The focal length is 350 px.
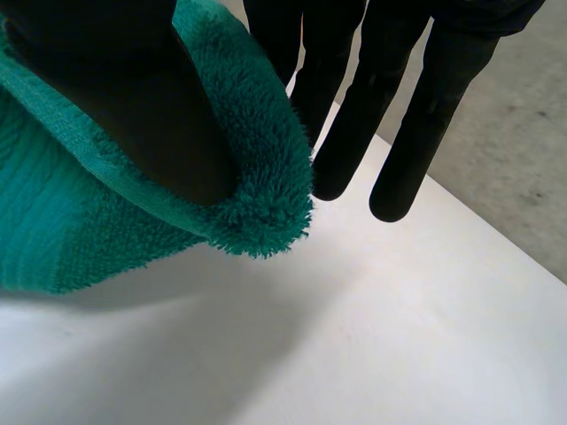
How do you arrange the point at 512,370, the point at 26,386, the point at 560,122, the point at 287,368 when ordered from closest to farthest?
1. the point at 26,386
2. the point at 287,368
3. the point at 512,370
4. the point at 560,122

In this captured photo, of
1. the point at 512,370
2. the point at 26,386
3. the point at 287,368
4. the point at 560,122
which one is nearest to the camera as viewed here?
the point at 26,386

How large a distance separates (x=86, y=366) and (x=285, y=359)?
14.8 centimetres

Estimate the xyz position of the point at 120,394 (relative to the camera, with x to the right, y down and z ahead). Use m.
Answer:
(-0.108, 0.125, 0.234)

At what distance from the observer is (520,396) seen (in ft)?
1.169

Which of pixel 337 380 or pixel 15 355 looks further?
pixel 337 380

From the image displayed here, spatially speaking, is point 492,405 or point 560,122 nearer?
point 492,405

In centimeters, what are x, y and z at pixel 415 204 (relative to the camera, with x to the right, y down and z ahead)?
(19.6, -0.8, 50.8)

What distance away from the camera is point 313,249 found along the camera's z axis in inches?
14.82

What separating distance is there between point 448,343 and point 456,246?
0.158 metres

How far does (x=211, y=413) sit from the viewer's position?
246 millimetres

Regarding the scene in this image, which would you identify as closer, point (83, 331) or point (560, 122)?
point (83, 331)

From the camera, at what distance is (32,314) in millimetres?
243

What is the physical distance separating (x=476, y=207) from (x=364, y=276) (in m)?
0.310

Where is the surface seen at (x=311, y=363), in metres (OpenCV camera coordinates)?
(0.026, 0.131, 0.297)

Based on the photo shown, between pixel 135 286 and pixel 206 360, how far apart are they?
3.27 inches

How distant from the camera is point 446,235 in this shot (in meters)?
0.485

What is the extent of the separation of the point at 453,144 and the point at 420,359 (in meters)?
0.377

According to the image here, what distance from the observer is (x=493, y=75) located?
0.524m

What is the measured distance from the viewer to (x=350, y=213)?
0.435 metres

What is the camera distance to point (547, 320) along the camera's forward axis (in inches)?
17.61

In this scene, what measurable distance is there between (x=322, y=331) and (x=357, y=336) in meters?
0.038

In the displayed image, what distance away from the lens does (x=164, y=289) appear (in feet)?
0.950
